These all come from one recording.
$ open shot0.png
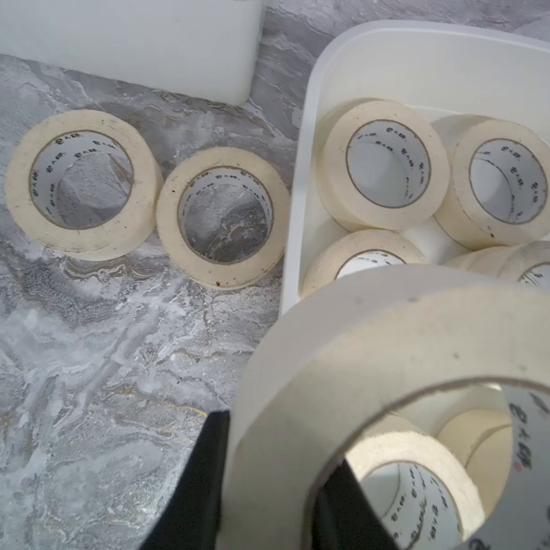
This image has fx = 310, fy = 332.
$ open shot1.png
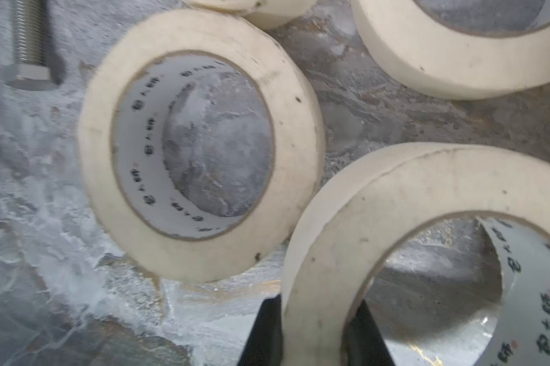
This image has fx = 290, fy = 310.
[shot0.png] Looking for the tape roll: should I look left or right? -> Left
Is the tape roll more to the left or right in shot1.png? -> Left
